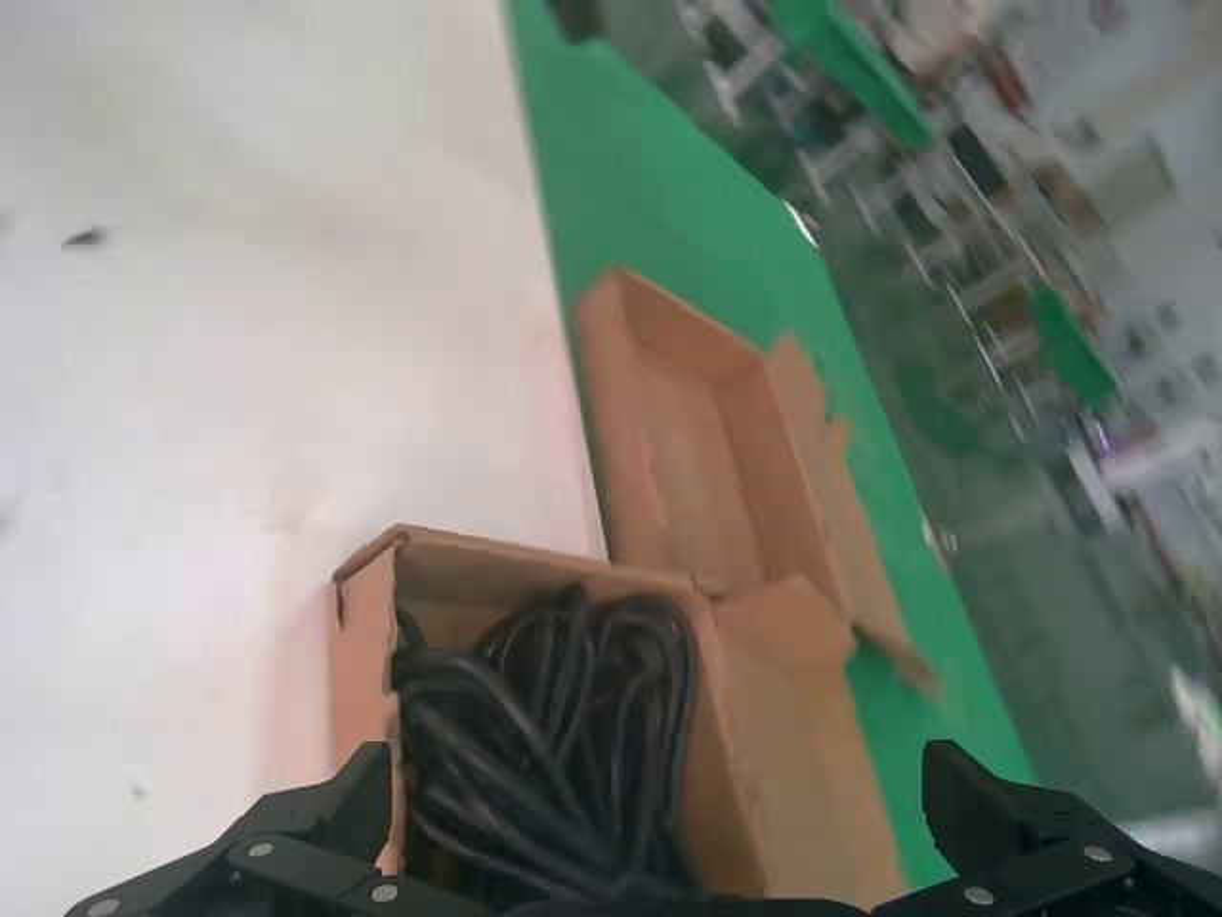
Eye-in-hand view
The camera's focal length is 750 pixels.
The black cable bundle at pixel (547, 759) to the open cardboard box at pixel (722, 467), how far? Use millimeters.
368 mm

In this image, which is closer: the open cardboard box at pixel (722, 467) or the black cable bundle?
the black cable bundle

